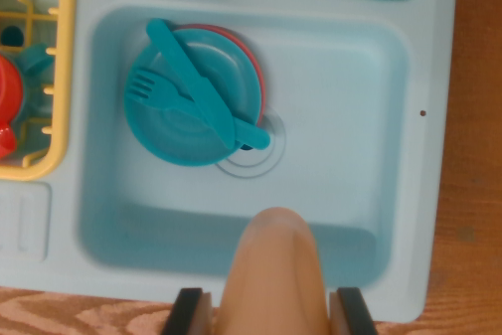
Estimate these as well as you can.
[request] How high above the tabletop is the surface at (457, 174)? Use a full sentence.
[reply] Measured up from the tabletop, the surface at (457, 174) is at 0 centimetres.
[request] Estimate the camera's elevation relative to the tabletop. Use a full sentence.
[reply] The camera is 48 centimetres above the tabletop.
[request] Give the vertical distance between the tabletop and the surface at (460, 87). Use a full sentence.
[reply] Measured up from the tabletop, the surface at (460, 87) is at 0 centimetres.
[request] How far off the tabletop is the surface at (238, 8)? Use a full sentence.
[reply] Relative to the tabletop, the height of the surface at (238, 8) is 10 centimetres.
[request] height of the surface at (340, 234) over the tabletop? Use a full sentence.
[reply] The surface at (340, 234) is 4 centimetres above the tabletop.
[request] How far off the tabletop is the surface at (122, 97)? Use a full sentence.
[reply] The surface at (122, 97) is 5 centimetres above the tabletop.
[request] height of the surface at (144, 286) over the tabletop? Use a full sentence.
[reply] Relative to the tabletop, the height of the surface at (144, 286) is 9 centimetres.
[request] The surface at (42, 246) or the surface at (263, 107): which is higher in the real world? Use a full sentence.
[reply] Of the surface at (42, 246) and the surface at (263, 107), the surface at (42, 246) is higher.
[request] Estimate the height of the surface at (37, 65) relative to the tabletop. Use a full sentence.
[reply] Relative to the tabletop, the height of the surface at (37, 65) is 8 centimetres.
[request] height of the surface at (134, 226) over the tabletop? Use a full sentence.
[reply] Relative to the tabletop, the height of the surface at (134, 226) is 5 centimetres.
